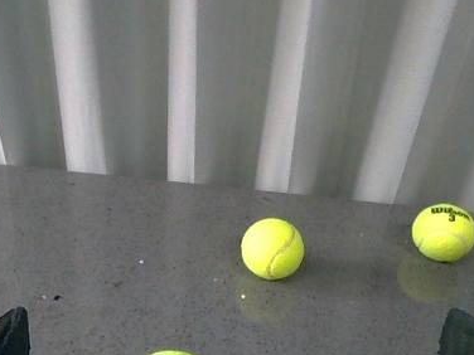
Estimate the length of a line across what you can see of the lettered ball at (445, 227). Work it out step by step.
Actual size ≈ 6.7 cm
Opposite edges: (445, 204), (445, 261)
Size in the image = 261 − 204 = 57 px
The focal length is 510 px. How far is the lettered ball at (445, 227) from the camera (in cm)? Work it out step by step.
Depth = focal length × actual size ÷ size in the image = 510 × 6.7 ÷ 57 = 59.9 cm
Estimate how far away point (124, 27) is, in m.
0.641
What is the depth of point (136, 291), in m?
0.524
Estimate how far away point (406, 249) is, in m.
0.624
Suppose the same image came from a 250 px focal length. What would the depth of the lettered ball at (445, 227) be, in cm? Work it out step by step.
Depth = focal length × actual size ÷ size in the image = 250 × 6.7 ÷ 57 = 29.4 cm
